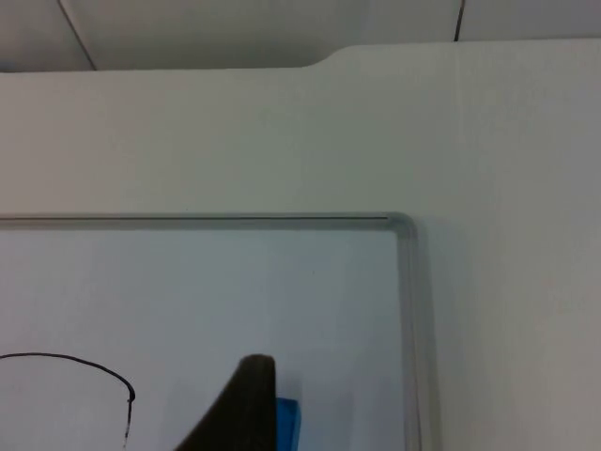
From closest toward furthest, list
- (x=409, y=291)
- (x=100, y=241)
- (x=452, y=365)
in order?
1. (x=452, y=365)
2. (x=409, y=291)
3. (x=100, y=241)

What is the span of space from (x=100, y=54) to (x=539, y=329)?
20.78 inches

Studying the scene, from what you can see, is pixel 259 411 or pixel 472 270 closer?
pixel 259 411

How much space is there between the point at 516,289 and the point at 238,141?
286 millimetres

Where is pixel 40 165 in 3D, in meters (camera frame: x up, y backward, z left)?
(0.074, -0.559, 0.250)

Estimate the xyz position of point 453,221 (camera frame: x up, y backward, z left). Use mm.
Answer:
(18, -491, -132)

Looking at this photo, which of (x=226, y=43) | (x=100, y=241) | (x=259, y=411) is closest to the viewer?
(x=259, y=411)

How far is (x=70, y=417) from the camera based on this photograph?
16.96 inches

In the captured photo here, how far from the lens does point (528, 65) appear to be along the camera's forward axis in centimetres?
57.2

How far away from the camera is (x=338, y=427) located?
411 millimetres

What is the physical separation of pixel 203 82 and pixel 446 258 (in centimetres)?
31.3

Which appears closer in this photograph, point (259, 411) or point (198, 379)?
point (259, 411)

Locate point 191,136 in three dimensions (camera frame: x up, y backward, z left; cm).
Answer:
(10.3, -56.3, 10.6)

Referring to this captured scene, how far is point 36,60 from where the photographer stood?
25.82 inches

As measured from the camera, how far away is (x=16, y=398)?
44.1 centimetres

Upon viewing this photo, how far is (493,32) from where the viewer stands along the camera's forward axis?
0.59m

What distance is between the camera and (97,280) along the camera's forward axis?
48.6 centimetres

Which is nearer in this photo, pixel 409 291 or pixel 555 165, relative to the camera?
pixel 409 291

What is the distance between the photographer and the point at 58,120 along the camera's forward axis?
1.929 ft

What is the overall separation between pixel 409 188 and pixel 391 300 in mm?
112

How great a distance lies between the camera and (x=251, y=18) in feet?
1.94

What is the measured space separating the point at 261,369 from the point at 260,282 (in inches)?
14.34

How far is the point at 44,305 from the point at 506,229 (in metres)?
0.39
